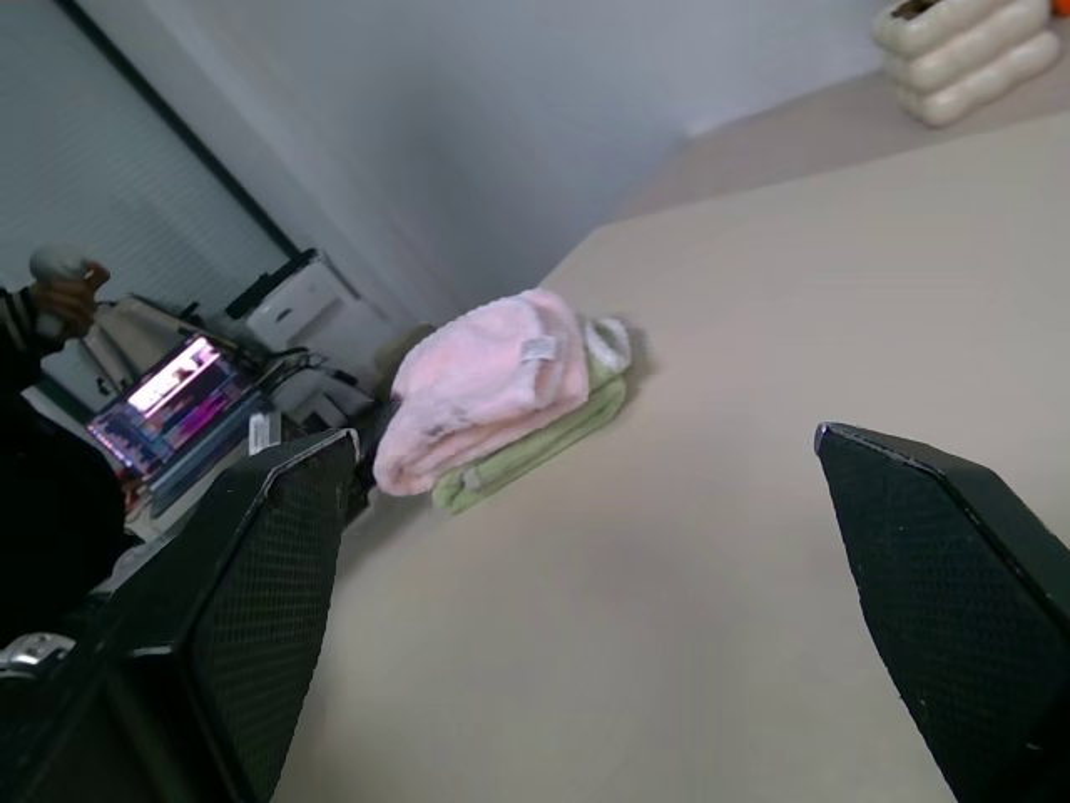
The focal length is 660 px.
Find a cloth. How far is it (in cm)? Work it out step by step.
Position in the image: (504, 368)
Opposite edges: (383, 437), (579, 329)
Size in the image = √((579 − 383)² + (437 − 329)²) = 224 px
Physical size ≈ 16.1 cm
Depth = focal length × physical size / size in the image = 660 × 16.1 / 224 = 47.4 cm
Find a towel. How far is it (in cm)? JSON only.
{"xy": [462, 489], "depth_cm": 49.1}
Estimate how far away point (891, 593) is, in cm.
8.2
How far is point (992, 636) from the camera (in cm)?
6.4
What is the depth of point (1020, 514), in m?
0.067
